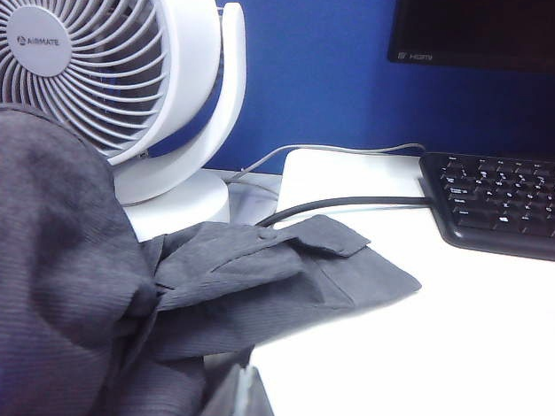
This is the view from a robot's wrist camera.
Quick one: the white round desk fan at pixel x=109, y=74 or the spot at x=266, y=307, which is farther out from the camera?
white round desk fan at pixel x=109, y=74

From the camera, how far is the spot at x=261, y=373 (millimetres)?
219

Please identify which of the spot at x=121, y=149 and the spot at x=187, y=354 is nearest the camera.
spot at x=187, y=354

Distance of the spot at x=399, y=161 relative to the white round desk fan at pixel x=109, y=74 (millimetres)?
367

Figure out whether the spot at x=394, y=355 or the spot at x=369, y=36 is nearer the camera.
spot at x=394, y=355

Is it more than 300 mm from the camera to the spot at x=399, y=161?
yes

